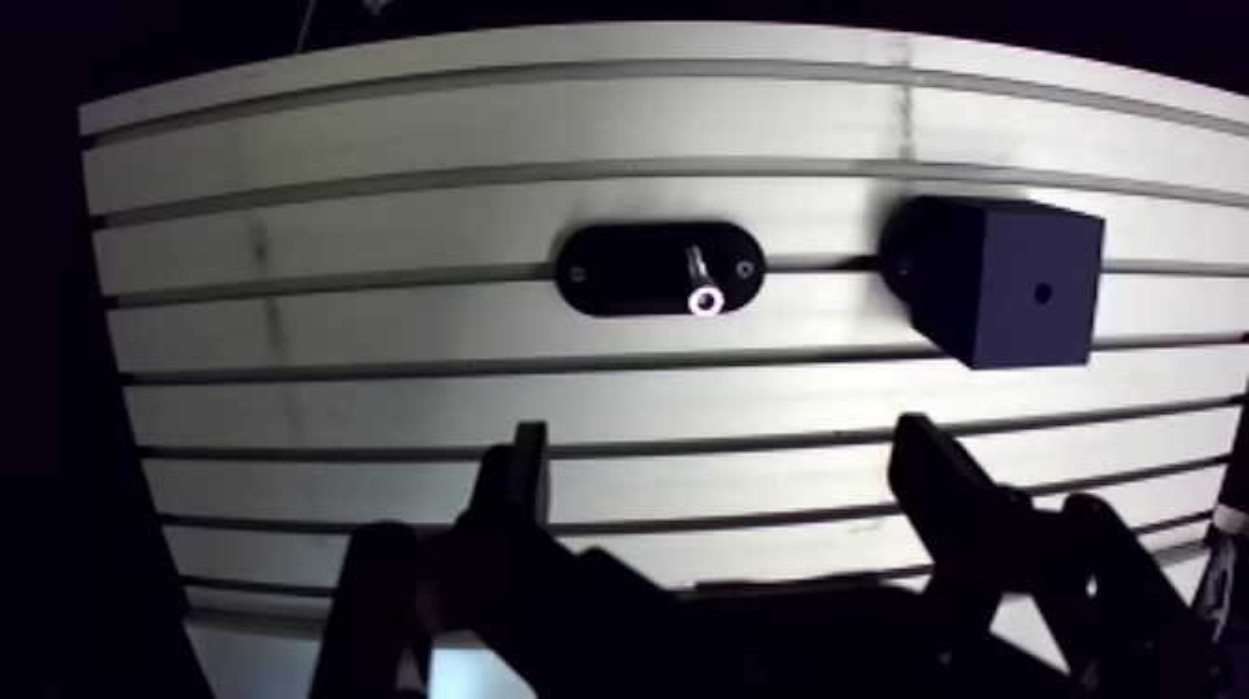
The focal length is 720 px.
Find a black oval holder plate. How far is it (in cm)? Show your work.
Position in the image: (621, 263)
Edge pixels: (556, 271), (764, 266)
Size in the image = sqrt((764 - 556)**2 + (271 - 266)**2) = 208 px
Physical size ~ 10.3 cm
Depth = focal length * physical size / size in the image = 720 * 10.3 / 208 = 35.7 cm
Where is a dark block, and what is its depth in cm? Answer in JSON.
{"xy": [991, 261], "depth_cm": 28.4}
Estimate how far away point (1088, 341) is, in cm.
29.4
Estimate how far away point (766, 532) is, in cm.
40.5
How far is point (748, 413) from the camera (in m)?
0.382
